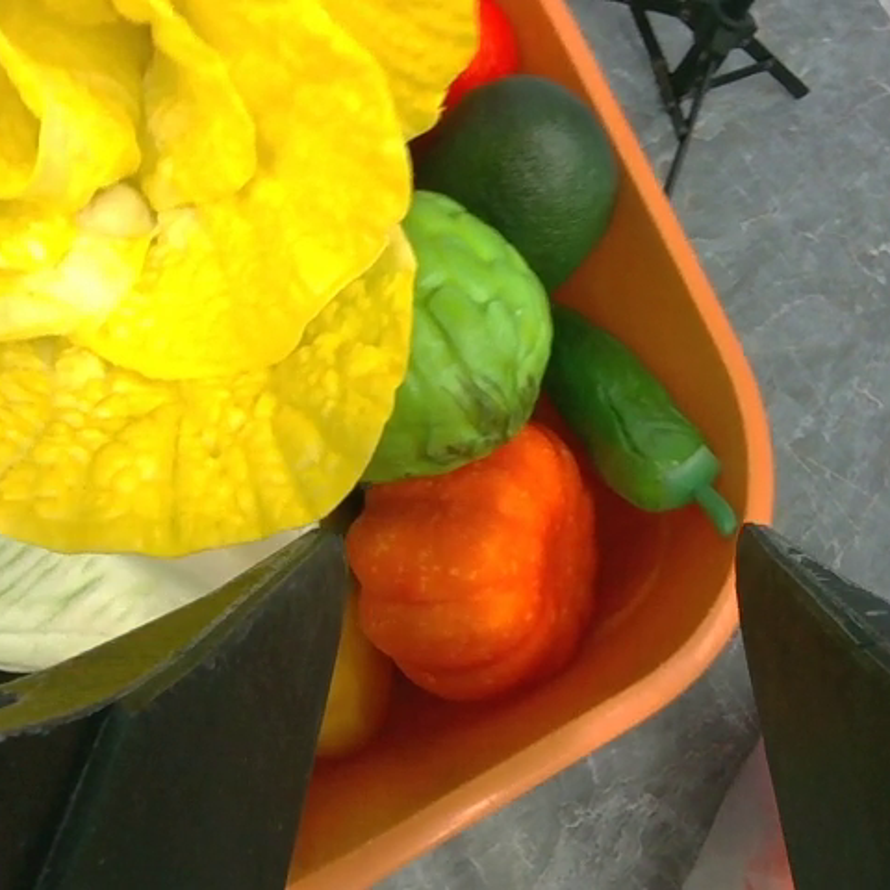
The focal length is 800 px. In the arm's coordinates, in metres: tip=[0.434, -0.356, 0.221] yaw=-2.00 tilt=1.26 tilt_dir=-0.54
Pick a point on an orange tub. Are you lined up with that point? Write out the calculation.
Orange tub: at (688, 612)
Where the gripper would land, going straight down: (462, 600)
Gap right in the image ~ 0.058 m
Gap up in the image ~ -0.002 m
Image right, in the arm's axes = (cos(yaw), sin(yaw)) = (cos(-2.00), sin(-2.00)) = (-0.416, -0.909)
Image up, in the arm's axes = (-sin(yaw), cos(yaw)) = (0.909, -0.416)
Move = gap right * image right + gap up * image up = 0.058 * (-0.416, -0.909) + (-0.002) * (0.909, -0.416) = (-0.026, -0.052) m
Goal = tip + move = (0.434, -0.356) + (-0.026, -0.052) = (0.408, -0.408) m
Distance to move = sqrt((-0.026)**2 + (-0.052)**2) = 0.058 m
Lined up (within 0.02 m)? 0.058 >= 0.02, so no
